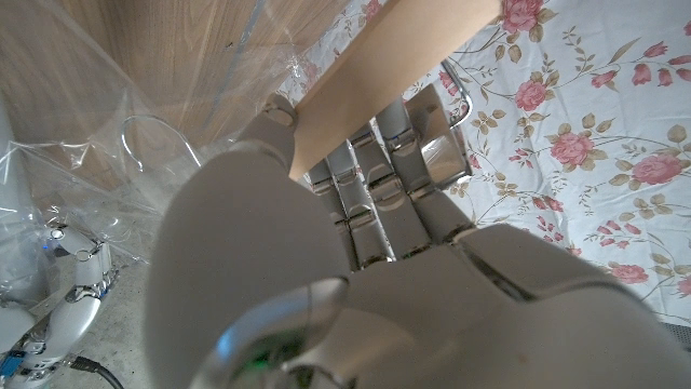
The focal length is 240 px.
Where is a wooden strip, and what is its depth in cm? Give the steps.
Position in the image: (416, 31)
Endpoints: (354, 40), (398, 94)
Size in the image = √((398 - 354)² + (94 - 40)²) = 70 px
Actual size ≈ 2.9 cm
Distance from the camera = focal length × actual size / size in the image = 240 × 2.9 / 70 = 9.9 cm
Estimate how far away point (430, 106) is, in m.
0.12
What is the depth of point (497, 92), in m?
0.48
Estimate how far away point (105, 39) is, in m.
0.26
